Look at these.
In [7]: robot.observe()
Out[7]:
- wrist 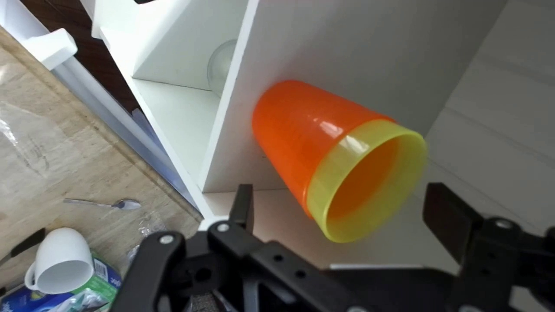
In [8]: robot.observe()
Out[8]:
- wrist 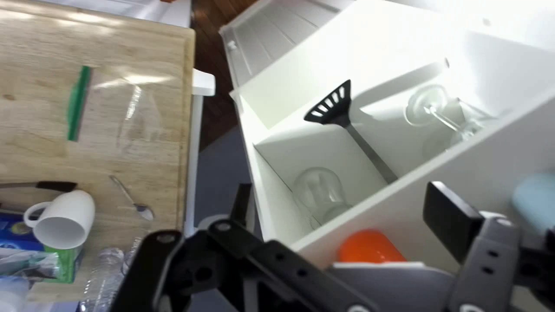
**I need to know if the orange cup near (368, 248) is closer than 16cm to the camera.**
No

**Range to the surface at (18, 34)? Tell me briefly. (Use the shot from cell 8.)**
Somewhere near 55.2cm.

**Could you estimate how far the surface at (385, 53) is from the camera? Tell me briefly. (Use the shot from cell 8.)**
Estimated at 64.3cm.

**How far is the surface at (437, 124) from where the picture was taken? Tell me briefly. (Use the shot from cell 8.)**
Approximately 60.7cm.

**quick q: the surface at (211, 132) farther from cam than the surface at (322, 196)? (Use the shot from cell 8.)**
Yes

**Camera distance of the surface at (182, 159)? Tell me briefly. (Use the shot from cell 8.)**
Roughly 74.0cm from the viewpoint.

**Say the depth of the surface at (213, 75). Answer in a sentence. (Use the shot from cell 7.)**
I'd estimate 43.7cm.

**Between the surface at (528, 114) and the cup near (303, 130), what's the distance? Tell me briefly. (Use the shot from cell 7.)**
26.8cm or so.

